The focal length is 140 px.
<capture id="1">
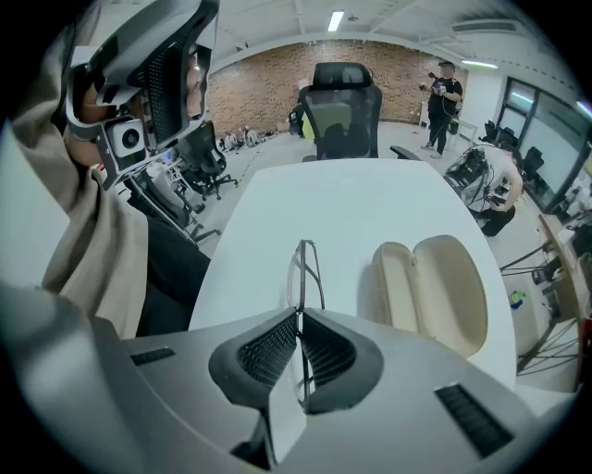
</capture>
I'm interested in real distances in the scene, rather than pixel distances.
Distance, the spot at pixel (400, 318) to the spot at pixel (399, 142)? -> 353.5 cm.
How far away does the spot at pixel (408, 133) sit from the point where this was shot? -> 245.0 cm.
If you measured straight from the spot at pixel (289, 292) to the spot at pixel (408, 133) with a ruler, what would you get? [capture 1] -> 448.8 cm.
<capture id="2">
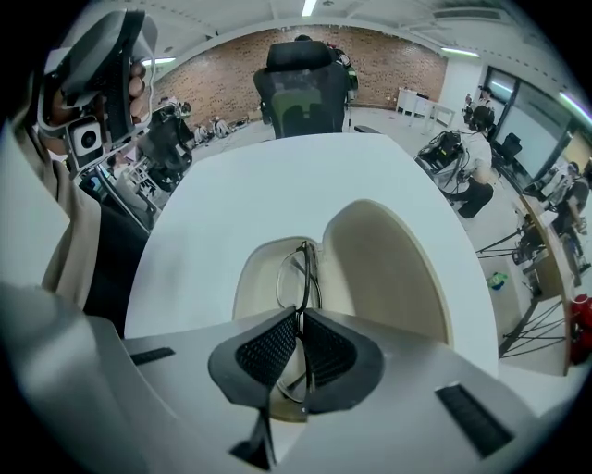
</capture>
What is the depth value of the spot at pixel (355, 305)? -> 13.8 cm.
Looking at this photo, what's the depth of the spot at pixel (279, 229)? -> 19.2 cm.
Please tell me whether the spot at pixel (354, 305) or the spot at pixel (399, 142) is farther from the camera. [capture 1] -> The spot at pixel (399, 142).
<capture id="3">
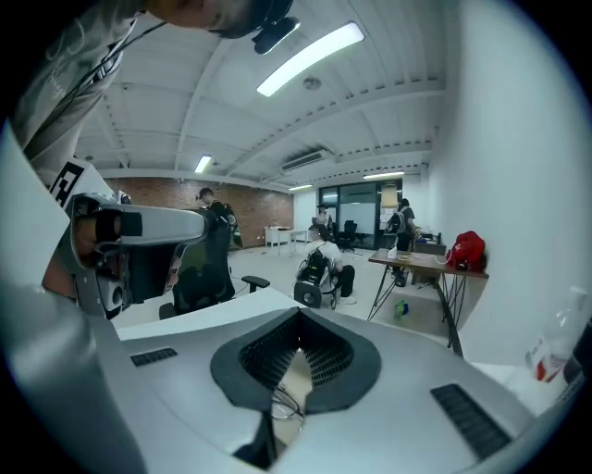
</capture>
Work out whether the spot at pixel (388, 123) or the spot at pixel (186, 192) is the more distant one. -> The spot at pixel (186, 192).
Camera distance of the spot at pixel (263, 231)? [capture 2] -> 19.3 cm.
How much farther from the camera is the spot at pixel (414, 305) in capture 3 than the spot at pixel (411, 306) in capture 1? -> 130.7 cm.
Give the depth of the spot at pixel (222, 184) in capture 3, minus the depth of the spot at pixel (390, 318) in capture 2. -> 424.0 cm.
